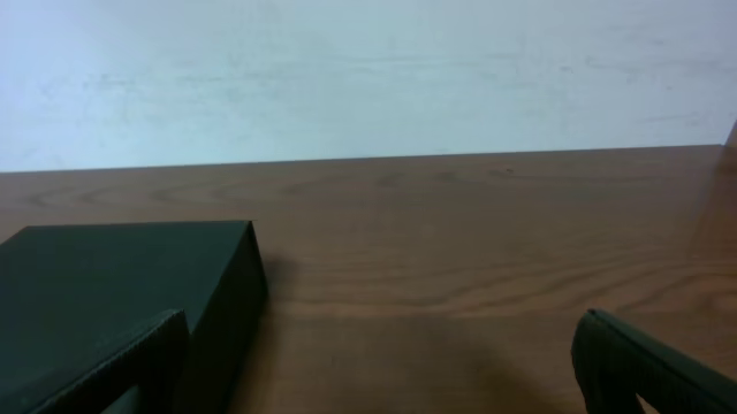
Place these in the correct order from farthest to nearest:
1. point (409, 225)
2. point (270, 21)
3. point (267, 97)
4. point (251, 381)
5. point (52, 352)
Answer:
1. point (267, 97)
2. point (270, 21)
3. point (409, 225)
4. point (251, 381)
5. point (52, 352)

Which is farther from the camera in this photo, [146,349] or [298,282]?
[298,282]

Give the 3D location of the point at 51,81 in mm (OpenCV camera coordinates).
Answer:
(-470, -187, 554)

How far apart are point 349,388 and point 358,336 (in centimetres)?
4.6

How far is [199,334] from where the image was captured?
0.724 ft

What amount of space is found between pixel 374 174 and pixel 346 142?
3.14 inches

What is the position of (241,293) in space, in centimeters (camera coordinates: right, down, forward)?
(-9.6, 6.8, 28.9)

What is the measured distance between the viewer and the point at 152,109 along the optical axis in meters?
0.58

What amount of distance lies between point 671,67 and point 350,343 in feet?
1.99

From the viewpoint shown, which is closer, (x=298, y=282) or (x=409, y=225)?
(x=298, y=282)

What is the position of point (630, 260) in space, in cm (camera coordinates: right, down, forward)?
(26.5, 5.5, 37.0)

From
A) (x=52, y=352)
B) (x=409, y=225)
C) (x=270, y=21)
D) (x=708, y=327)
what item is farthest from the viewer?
(x=270, y=21)

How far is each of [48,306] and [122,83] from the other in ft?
1.43

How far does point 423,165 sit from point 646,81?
1.154ft

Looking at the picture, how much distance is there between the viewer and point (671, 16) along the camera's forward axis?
50.8cm

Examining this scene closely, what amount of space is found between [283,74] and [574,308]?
18.50 inches

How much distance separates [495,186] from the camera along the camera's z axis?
1.686ft

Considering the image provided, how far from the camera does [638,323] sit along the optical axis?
0.30 meters

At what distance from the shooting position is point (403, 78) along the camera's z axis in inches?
21.65

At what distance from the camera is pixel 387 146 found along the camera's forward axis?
609 millimetres

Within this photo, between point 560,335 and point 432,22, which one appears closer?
point 560,335

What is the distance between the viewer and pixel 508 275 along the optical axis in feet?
1.18

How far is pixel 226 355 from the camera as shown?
257 millimetres
